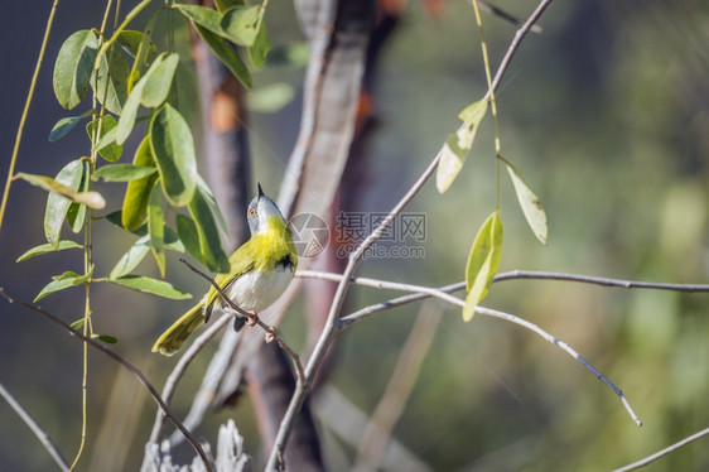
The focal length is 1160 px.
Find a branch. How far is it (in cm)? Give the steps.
Location: (256, 321)
Opposite edges: (181, 259), (304, 371)
Span in the image = √((304 - 181)² + (371 - 259)²) = 166 px
Physical span ≈ 8.9 cm
Distance = focal length · physical span / span in the image = 1160 · 8.9 / 166 = 62.2 cm
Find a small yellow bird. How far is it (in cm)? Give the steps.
Location: (245, 274)
Opposite edges: (170, 355), (287, 224)
Span in the image = √((287 - 170)² + (355 - 224)²) = 176 px
Physical span ≈ 11.8 cm
Distance = focal length · physical span / span in the image = 1160 · 11.8 / 176 = 77.8 cm
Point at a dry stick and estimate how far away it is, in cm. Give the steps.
Location: (490, 314)
Opposite edges: (308, 271), (641, 423)
Span in the image = √((641 - 308)² + (423 - 271)²) = 366 px
Physical span ≈ 18.8 cm
Distance = focal length · physical span / span in the image = 1160 · 18.8 / 366 = 59.6 cm
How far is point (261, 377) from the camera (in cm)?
101.2
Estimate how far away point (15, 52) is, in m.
1.09
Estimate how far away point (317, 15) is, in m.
1.03
